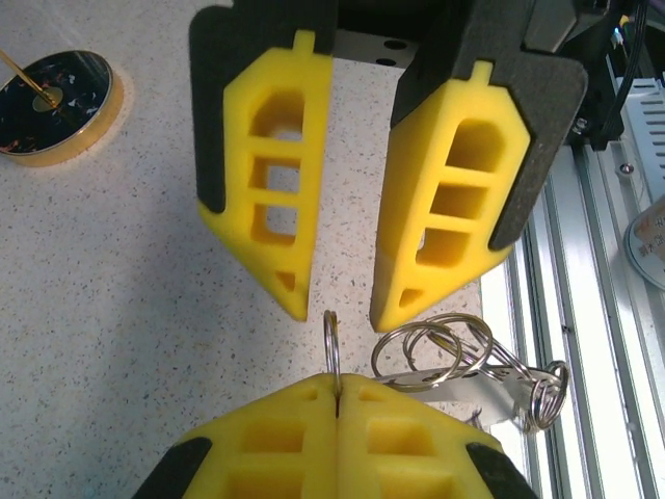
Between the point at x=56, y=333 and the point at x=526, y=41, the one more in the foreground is the point at x=526, y=41.
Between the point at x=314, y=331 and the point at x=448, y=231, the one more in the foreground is the point at x=448, y=231.
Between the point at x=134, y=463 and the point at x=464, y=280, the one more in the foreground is the point at x=464, y=280.
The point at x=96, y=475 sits 29.5 centimeters from the camera.
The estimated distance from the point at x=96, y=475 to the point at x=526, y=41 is 36.8 centimeters.
